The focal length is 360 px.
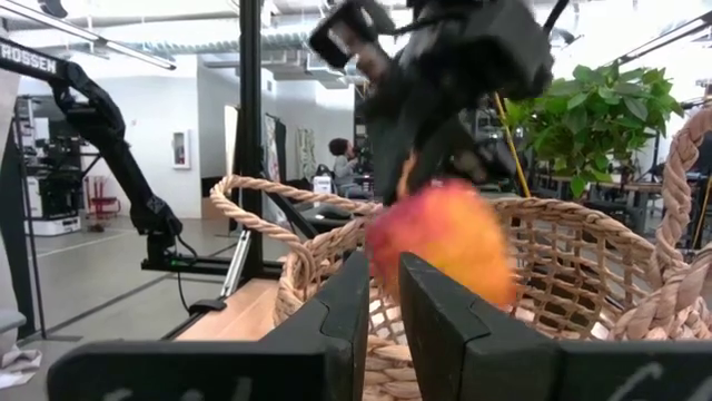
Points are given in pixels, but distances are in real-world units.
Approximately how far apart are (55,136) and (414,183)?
20.747 ft

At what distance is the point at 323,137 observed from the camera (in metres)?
5.263

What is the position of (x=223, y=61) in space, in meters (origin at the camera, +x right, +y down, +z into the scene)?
(-2.020, -2.190, 5.569)

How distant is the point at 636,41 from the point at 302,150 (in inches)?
172.71

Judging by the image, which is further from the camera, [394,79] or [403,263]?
[394,79]

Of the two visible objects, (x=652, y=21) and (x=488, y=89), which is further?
(x=652, y=21)

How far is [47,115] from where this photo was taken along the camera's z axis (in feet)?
16.344

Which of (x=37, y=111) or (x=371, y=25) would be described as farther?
(x=37, y=111)

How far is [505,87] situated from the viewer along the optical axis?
239 millimetres

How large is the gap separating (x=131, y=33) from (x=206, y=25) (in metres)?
1.026

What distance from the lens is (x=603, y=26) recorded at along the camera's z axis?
436.7 cm

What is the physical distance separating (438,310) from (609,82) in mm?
589

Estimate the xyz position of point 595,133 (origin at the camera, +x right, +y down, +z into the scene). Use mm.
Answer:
(353, -102, 522)

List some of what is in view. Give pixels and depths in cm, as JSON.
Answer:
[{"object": "red-yellow apple", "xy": [445, 241], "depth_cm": 18.1}]

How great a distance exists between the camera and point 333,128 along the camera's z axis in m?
5.254

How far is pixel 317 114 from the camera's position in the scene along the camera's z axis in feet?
17.254

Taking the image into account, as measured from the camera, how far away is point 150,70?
17.674ft

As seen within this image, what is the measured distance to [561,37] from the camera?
15.187 feet
